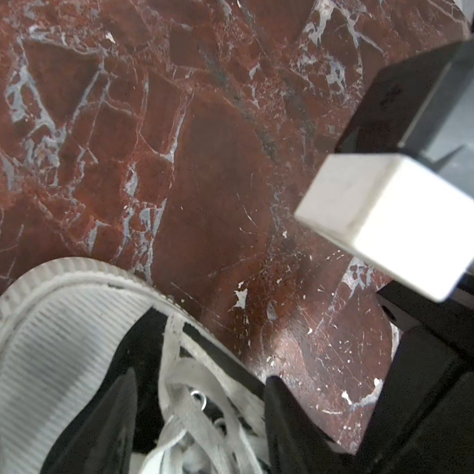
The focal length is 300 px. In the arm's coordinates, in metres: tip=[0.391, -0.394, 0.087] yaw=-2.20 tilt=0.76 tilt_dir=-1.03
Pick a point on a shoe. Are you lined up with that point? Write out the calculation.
Shoe: at (108, 397)
Spot straight below the gripper: (172, 375)
Gap right in the image ≈ -0.027 m
Gap up in the image ≈ 0.004 m
Image right, in the arm's axes = (cos(yaw), sin(yaw)) = (cos(-2.20), sin(-2.20)) = (-0.589, -0.808)
Image up, in the arm's axes = (-sin(yaw), cos(yaw)) = (0.808, -0.589)
Move = gap right × image right + gap up × image up = -0.027 × (-0.589, -0.808) + 0.004 × (0.808, -0.589) = (0.019, 0.019) m
Goal = tip + move = (0.391, -0.394) + (0.019, 0.019) = (0.410, -0.375) m
Length of the move = √(0.019² + 0.019²) = 0.027 m
Lined up (within 0.02 m)? 0.027 ≥ 0.02, so no
